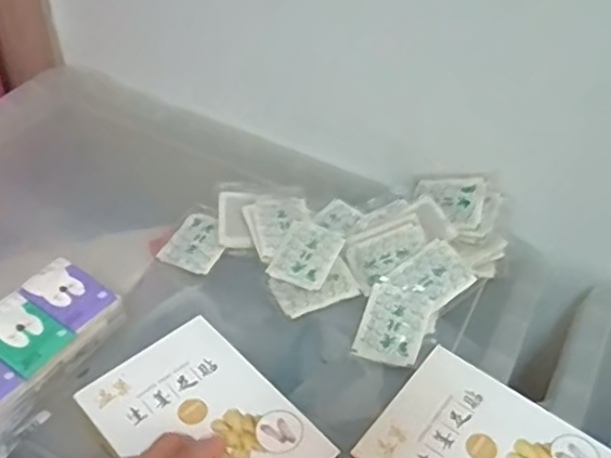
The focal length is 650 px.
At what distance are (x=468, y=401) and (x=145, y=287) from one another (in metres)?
0.338

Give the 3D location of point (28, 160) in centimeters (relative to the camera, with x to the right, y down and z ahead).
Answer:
(-34.0, -8.3, 79.9)

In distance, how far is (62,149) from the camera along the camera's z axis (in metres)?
0.812

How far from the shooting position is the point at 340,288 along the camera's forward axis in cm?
64.0

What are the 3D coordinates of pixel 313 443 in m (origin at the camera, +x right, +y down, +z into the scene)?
(0.006, 0.158, 0.471)

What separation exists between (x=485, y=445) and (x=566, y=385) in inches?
5.94

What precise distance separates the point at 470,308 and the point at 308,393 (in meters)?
0.190

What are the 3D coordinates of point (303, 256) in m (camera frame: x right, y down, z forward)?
(-0.002, 0.028, 0.659)

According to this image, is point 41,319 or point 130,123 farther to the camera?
point 130,123

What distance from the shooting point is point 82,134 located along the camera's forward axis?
0.821 m

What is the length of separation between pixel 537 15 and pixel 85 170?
0.599 metres

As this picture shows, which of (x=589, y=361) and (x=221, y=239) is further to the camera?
(x=221, y=239)

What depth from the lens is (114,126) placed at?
2.726 feet

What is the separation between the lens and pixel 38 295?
1.834 ft

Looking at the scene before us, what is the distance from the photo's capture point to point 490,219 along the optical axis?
66.6 cm

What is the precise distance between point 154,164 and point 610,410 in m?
0.578

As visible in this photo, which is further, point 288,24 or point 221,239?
point 288,24

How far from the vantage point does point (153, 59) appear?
3.128ft

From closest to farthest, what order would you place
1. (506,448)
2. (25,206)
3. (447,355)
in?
(506,448)
(447,355)
(25,206)

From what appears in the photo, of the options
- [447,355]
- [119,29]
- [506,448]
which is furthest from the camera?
[119,29]

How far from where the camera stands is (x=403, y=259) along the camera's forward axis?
0.651 meters

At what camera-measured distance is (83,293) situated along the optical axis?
22.32 inches

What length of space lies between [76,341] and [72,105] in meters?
0.392
